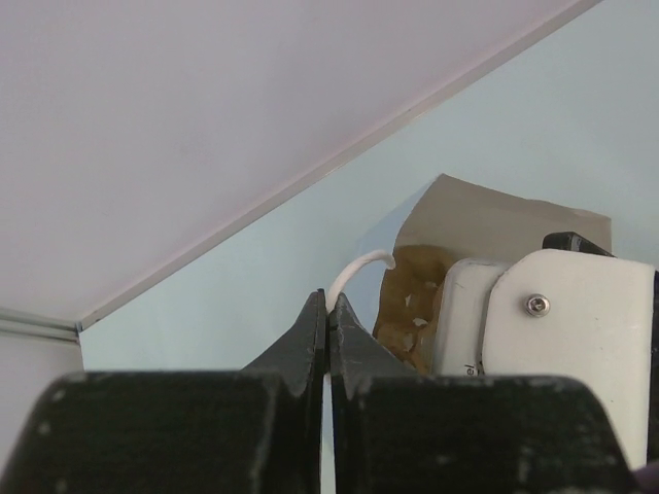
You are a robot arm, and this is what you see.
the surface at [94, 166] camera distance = 493 millimeters
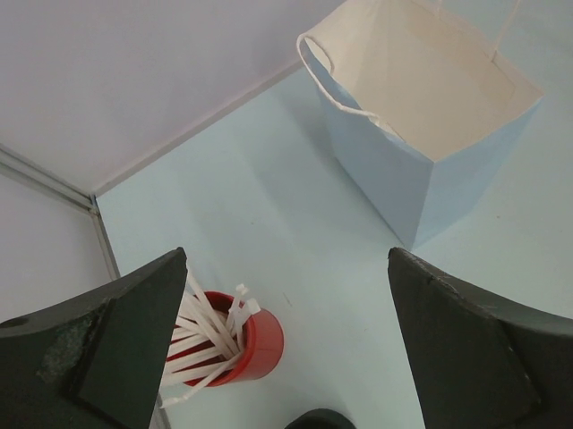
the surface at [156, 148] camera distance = 707 millimeters
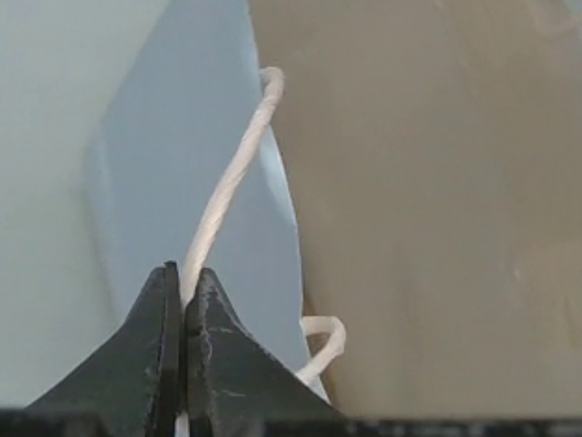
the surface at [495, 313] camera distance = 278 millimeters
